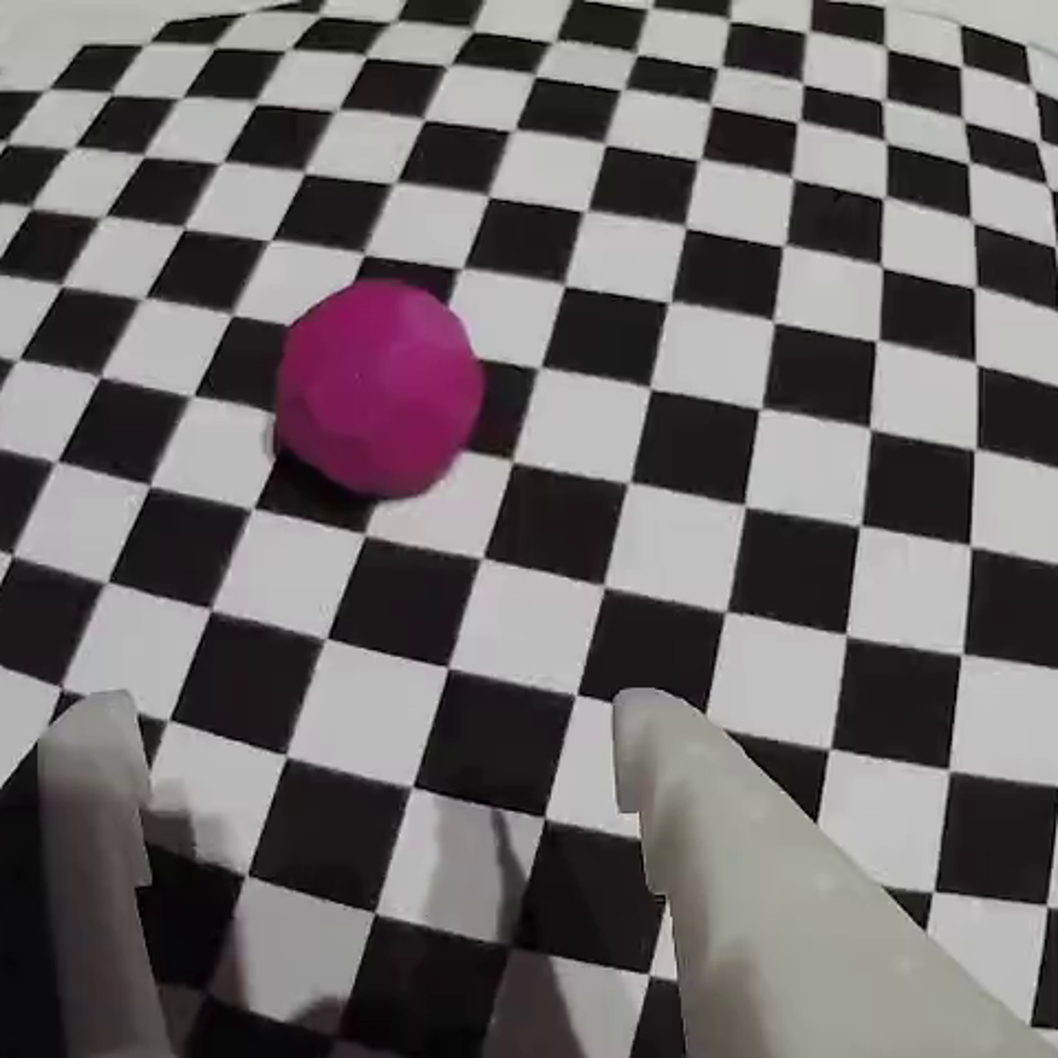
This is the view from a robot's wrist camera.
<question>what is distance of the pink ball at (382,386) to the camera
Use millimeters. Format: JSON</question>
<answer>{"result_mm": 180}</answer>
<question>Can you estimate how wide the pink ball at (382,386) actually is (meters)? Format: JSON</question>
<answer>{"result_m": 0.033}</answer>
